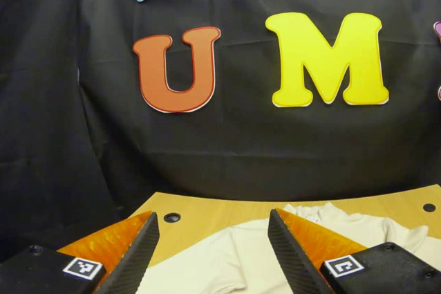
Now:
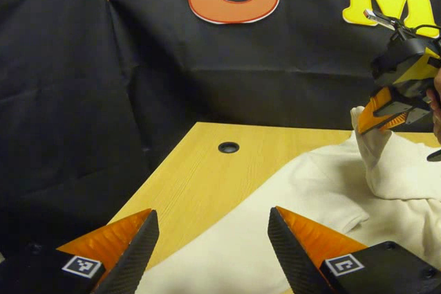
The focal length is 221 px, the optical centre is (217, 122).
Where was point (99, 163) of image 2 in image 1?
[80, 218]
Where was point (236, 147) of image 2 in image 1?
[179, 217]
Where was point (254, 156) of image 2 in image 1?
[190, 226]
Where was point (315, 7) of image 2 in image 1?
[247, 92]
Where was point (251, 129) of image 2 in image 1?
[197, 201]
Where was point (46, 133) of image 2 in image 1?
[37, 193]
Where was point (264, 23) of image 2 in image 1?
[202, 111]
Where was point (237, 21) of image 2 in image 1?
[180, 110]
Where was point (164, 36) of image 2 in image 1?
[123, 120]
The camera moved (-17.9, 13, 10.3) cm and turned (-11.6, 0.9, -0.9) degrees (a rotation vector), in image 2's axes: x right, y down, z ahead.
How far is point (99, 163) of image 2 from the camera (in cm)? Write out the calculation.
Match in image 1: (80, 218)
Lens distortion: too large to triangulate
Estimated depth ≈ 66.0 cm
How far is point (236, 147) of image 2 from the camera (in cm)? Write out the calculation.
Match in image 1: (179, 217)
Lens distortion: too large to triangulate
Estimated depth ≈ 54.8 cm
